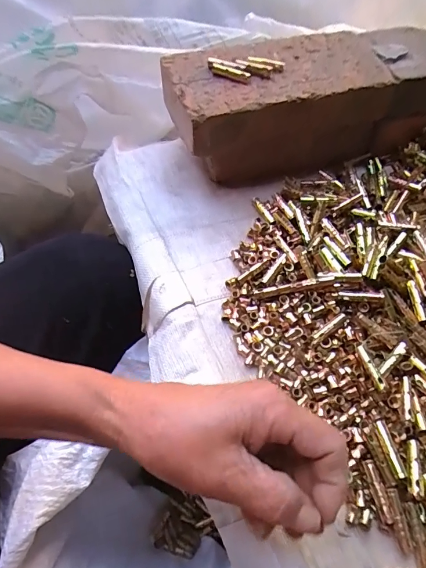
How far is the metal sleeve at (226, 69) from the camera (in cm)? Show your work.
Edge pixels: (207, 64), (250, 76)
True span ≈ 4.8 cm
Apparent span = sqrt((250 - 207)^2 + (76 - 64)^2) = 45 px
Focal length ≈ 370 px
Depth = focal length * true span / apparent span = 370 * 4.8 / 45 = 39.5 cm
